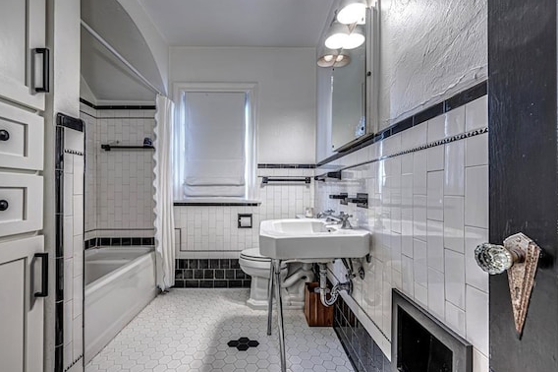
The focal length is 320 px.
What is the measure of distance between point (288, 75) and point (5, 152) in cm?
244

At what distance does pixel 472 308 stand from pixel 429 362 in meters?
0.32

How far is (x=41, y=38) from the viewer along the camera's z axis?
124 cm

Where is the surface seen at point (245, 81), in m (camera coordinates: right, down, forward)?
(-0.33, -1.02, 3.06)

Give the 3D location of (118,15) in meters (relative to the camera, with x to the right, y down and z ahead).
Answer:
(-1.05, -1.12, 2.06)

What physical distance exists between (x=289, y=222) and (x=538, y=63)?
70.7 inches

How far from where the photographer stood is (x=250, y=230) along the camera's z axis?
10.1 ft

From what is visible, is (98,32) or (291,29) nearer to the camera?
(98,32)

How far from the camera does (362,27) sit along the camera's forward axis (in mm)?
1556

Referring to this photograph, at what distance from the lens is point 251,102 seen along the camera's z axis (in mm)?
3073

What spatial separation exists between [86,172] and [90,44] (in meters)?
1.22

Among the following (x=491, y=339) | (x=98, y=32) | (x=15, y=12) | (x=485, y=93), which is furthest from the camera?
(x=98, y=32)

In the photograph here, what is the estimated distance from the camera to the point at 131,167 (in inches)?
125

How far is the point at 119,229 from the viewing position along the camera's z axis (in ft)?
10.4

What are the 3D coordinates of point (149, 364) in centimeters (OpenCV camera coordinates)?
(-71, 98, 174)

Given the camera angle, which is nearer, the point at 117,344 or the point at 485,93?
the point at 485,93

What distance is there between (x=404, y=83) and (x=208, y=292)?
2472 millimetres

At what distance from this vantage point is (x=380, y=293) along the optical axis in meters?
1.35

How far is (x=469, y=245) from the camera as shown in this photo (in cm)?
77

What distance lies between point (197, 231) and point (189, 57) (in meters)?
1.68

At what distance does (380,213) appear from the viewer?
1.38 meters

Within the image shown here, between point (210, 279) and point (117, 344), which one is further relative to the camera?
point (210, 279)

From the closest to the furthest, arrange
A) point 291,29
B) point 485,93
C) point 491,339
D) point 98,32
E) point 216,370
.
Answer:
point 491,339 → point 485,93 → point 216,370 → point 98,32 → point 291,29
